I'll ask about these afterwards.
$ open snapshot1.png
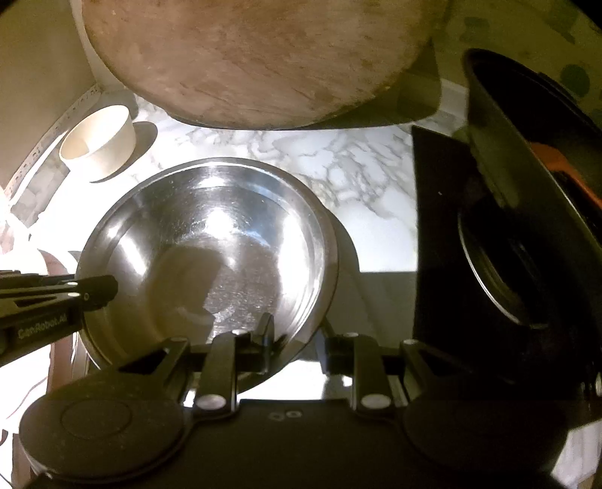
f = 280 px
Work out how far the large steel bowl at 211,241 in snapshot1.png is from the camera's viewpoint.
The depth is 20.2 cm.

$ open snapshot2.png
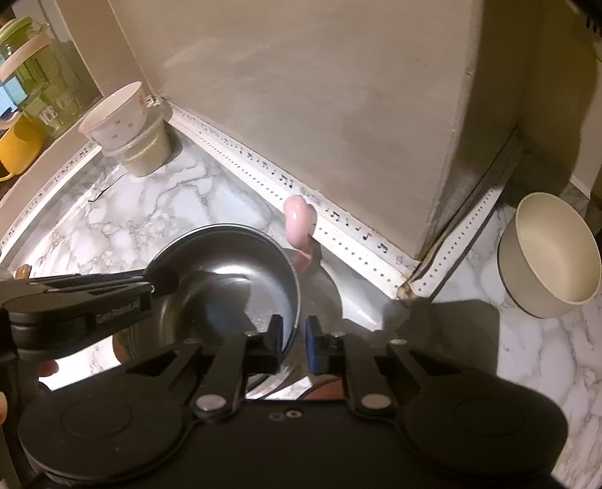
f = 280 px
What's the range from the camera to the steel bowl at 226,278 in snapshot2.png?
It's about 19.6 cm away.

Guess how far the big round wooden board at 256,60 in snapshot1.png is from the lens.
24.7 cm from the camera.

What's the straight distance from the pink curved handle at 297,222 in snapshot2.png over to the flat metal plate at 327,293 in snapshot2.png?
Somewhere around 7.4 cm.

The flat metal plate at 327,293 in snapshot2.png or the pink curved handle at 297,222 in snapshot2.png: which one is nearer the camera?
The pink curved handle is nearer.

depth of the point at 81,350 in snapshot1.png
17.6 cm, roughly.

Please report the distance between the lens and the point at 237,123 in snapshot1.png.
Approximately 33.3 cm.

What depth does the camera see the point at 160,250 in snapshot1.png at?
Looks like 19.4 cm.

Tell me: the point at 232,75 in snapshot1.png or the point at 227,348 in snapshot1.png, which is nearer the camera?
The point at 227,348 in snapshot1.png is nearer.

